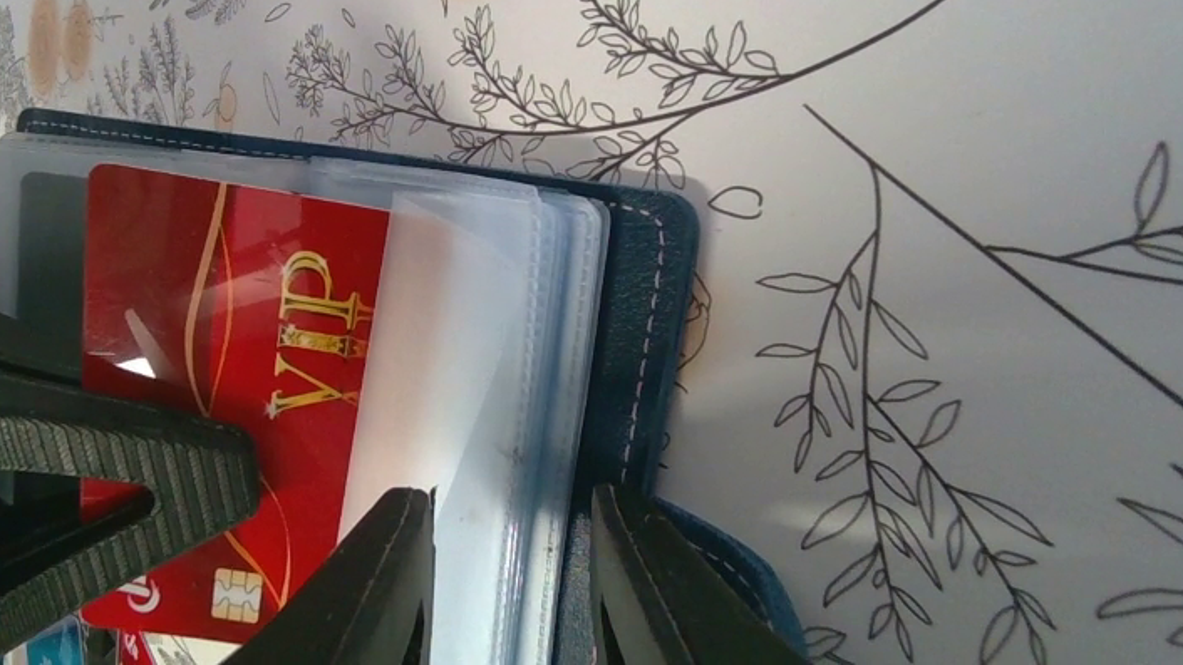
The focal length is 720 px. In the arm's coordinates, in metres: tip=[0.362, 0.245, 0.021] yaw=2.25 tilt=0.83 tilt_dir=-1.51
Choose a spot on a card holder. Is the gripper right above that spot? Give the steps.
Card holder: at (644, 288)
Where the gripper would land: (562, 509)
Gap right in the image ≈ 0.012 m
Gap up in the image ≈ 0.031 m
Image right, in the arm's axes = (cos(yaw), sin(yaw)) = (cos(2.25), sin(2.25)) = (-0.628, 0.778)
Image up, in the arm's axes = (-sin(yaw), cos(yaw)) = (-0.778, -0.628)
Move = gap right × image right + gap up × image up = 0.012 × (-0.628, 0.778) + 0.031 × (-0.778, -0.628) = (-0.032, -0.010) m
Target = tip + move = (0.362, 0.245) + (-0.032, -0.010) = (0.330, 0.235) m
Length of the move = √((-0.032)² + (-0.010)²) = 0.034 m
Lined up (within 0.02 m)? 0.034 ≥ 0.02, so no
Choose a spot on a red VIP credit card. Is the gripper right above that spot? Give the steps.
Red VIP credit card: at (230, 270)
Where the gripper would land: (562, 509)
Gap right in the image ≈ -0.042 m
Gap up in the image ≈ 0.034 m
Image right, in the arm's axes = (cos(yaw), sin(yaw)) = (cos(2.25), sin(2.25)) = (-0.628, 0.778)
Image up, in the arm's axes = (-sin(yaw), cos(yaw)) = (-0.778, -0.628)
Move = gap right × image right + gap up × image up = -0.042 × (-0.628, 0.778) + 0.034 × (-0.778, -0.628) = (0.000, -0.054) m
Target = tip + move = (0.362, 0.245) + (0.000, -0.054) = (0.362, 0.191) m
Length of the move = √(0.000² + (-0.054)²) = 0.054 m
Lined up (within 0.02 m)? 0.054 ≥ 0.02, so no
